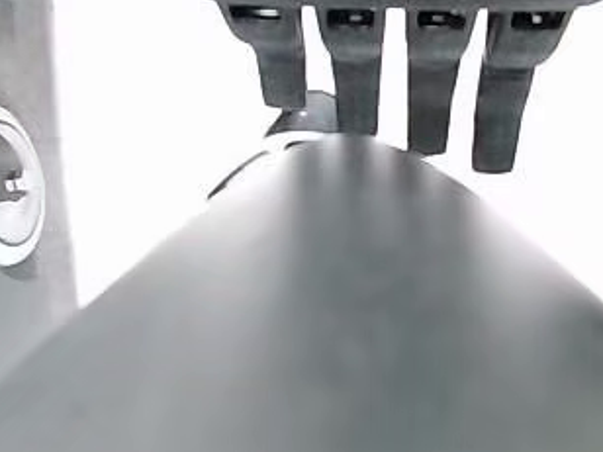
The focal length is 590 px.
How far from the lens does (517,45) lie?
4.38 inches

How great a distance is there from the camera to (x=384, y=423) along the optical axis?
52 millimetres

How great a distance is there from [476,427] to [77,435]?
34 mm

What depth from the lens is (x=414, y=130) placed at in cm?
15.1

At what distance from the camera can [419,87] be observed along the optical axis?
0.460ft

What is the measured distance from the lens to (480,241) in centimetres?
7.3

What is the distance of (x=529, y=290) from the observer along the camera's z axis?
0.066 metres

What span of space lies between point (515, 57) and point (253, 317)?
0.087 m

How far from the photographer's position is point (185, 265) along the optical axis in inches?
2.83

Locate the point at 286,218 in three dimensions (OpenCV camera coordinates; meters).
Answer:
(-0.002, -0.001, 0.077)

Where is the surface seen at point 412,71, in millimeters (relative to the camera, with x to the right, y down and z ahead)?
(26, -37, 135)

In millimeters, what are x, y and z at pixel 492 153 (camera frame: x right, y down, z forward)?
(50, -19, 150)

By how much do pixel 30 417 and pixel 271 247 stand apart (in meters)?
0.029

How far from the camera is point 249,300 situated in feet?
0.213

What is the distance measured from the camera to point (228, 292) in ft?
0.217

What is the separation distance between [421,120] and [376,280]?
0.302 ft
